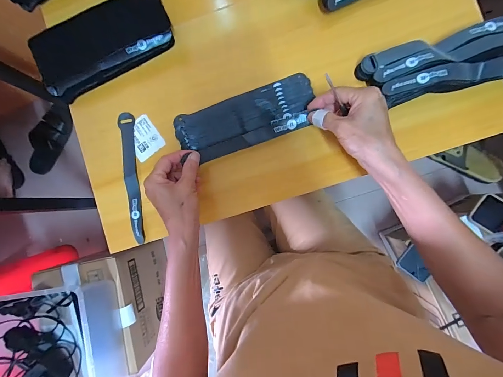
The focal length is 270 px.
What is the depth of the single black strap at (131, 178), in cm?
40.3
